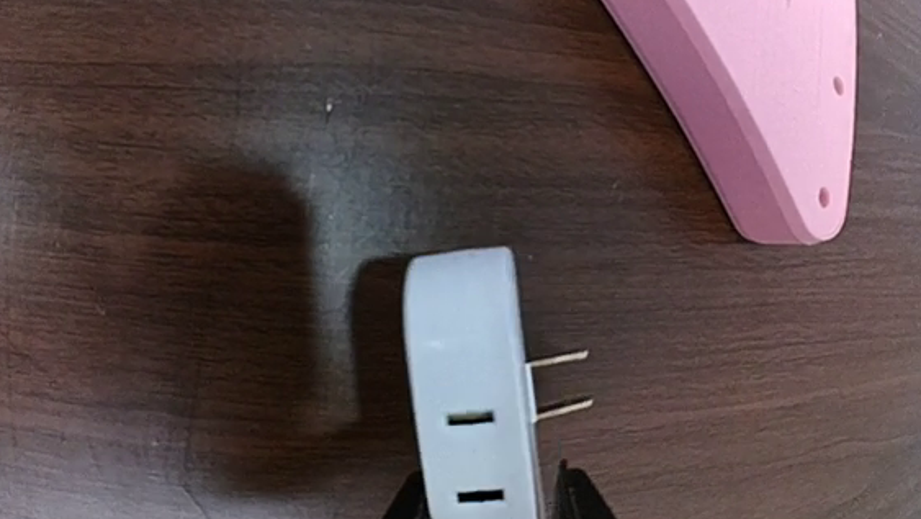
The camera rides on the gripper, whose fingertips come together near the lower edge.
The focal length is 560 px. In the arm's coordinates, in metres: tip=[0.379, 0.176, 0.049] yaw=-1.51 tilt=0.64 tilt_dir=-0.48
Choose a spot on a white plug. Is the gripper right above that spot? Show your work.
White plug: pixel (467, 400)
Going straight down, the gripper lands at: (496, 496)
Offset right in the image ~ -0.010 m
Offset up in the image ~ 0.023 m
Image right, in the arm's axes = (cos(yaw), sin(yaw)) = (cos(-1.51), sin(-1.51)) = (0.061, -0.998)
Image up, in the arm's axes = (-sin(yaw), cos(yaw)) = (0.998, 0.061)
Move = offset right * image right + offset up * image up = -0.010 * (0.061, -0.998) + 0.023 * (0.998, 0.061) = (0.022, 0.011) m
Goal = tip + move = (0.379, 0.176) + (0.022, 0.011) = (0.401, 0.187) m
Length of the move = sqrt(0.022**2 + 0.011**2) = 0.025 m
Lined up (within 0.02 m)? 0.025 >= 0.02, so no
